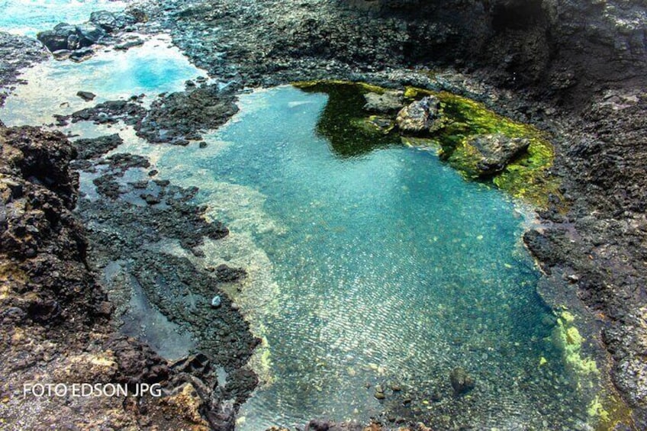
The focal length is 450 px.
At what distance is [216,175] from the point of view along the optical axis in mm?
23828

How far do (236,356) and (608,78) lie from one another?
25.3 m

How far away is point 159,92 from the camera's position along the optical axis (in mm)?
30812

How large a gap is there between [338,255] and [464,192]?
819cm

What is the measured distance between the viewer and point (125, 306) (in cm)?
1678

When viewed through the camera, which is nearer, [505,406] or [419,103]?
[505,406]

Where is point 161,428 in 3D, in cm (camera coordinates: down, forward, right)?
(525, 1105, -400)

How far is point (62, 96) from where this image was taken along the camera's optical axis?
97.9 ft

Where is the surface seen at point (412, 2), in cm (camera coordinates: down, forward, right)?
(-1598, 3359, 667)

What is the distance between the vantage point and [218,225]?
2056cm

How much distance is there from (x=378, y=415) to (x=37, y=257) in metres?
12.0

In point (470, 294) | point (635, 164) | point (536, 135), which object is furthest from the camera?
point (536, 135)

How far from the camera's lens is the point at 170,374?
1334 centimetres

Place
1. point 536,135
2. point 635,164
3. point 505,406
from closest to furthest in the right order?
point 505,406 < point 635,164 < point 536,135

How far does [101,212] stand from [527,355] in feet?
62.7

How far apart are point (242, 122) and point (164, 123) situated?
4.70 meters

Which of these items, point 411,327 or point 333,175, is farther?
point 333,175

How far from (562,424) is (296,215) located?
1319 centimetres

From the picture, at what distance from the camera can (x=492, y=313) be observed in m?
17.2

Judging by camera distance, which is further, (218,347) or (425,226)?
(425,226)

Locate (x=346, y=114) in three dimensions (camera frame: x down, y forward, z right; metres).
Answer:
(-6.56, 29.16, 1.52)

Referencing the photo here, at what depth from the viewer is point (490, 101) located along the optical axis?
2975 cm

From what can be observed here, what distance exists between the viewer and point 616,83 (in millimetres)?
25391
